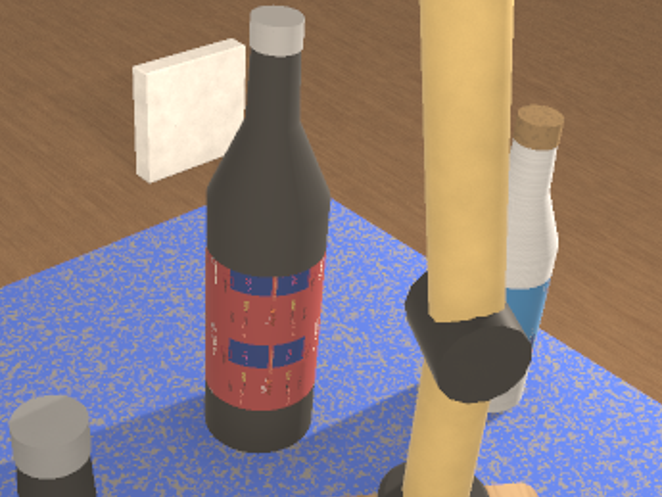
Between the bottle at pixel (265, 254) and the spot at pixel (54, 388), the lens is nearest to the bottle at pixel (265, 254).
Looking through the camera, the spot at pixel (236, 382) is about 28 in away.
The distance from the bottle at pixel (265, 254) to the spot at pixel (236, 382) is 4 in.
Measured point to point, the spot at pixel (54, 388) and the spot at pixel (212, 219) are 8 in apart.
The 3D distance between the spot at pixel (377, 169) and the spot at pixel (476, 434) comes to 91 in.
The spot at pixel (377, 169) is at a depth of 114 in.
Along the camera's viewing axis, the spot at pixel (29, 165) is 109 in out.
